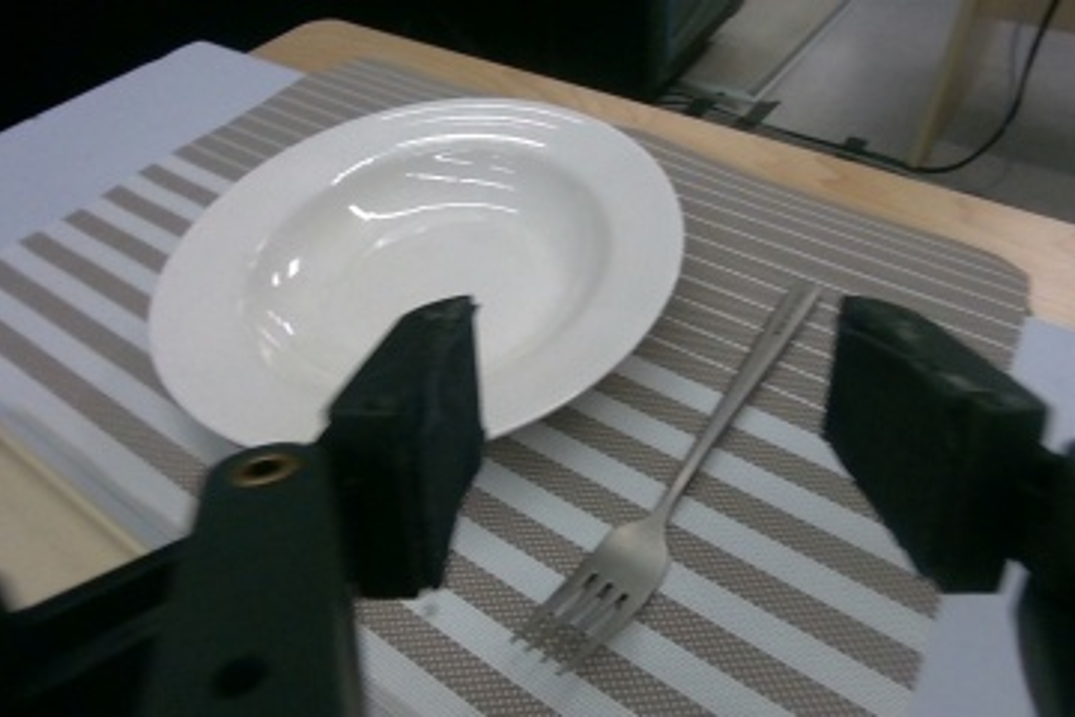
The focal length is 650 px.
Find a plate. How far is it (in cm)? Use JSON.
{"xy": [491, 201], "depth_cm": 31.5}
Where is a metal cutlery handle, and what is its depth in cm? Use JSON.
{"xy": [795, 306], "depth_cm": 27.6}
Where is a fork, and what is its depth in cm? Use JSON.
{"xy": [589, 607], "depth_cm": 20.2}
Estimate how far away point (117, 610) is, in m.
0.064
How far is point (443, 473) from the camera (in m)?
0.082
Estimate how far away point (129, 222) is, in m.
0.341
